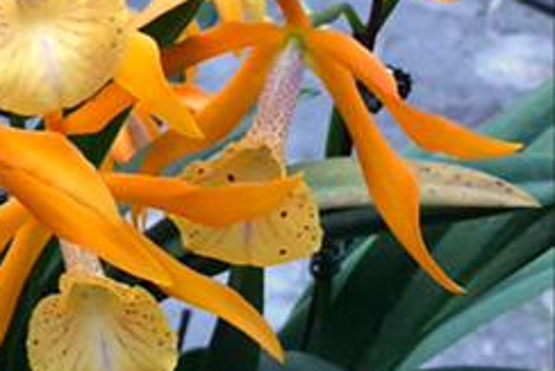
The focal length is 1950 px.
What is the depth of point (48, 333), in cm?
43.2
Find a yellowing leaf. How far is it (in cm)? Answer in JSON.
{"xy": [433, 187], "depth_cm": 46.4}
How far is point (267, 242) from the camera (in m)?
0.43
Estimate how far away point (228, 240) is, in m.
0.43
